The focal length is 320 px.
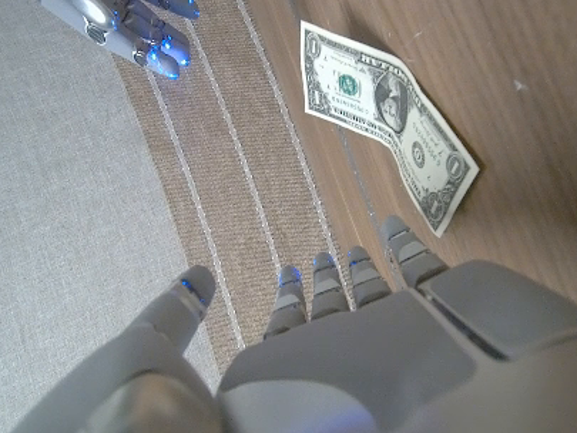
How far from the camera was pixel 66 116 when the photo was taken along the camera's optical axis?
643 mm

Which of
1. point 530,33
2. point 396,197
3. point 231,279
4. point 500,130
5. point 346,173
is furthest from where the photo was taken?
point 231,279

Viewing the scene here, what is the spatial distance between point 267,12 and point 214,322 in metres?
0.484

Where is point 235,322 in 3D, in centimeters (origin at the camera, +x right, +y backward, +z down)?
(-9.6, -59.1, 18.2)

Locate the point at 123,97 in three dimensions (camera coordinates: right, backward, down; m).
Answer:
(-0.314, -0.644, -0.208)

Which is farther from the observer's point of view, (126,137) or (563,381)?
(126,137)

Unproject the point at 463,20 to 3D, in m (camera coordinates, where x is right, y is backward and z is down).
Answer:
(0.073, -0.132, -0.074)

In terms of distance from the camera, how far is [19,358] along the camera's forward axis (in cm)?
59.6

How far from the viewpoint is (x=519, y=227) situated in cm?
13.7

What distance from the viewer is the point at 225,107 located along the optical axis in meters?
0.636

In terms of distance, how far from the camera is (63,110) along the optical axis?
2.116 feet

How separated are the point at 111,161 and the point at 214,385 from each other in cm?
43.1

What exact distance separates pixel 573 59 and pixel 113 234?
669 millimetres

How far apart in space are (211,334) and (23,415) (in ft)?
1.170

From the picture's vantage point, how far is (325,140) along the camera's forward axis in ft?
1.367

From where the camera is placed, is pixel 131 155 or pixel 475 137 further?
pixel 131 155

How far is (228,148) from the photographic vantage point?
0.628 m

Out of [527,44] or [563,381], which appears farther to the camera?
[527,44]

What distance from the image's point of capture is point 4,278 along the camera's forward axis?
613mm

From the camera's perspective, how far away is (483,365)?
0.052 meters

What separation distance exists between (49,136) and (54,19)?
21.1 cm

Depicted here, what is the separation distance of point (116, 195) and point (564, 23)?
0.667 meters

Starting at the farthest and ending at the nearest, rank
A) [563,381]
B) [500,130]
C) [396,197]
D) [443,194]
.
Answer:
1. [396,197]
2. [443,194]
3. [500,130]
4. [563,381]
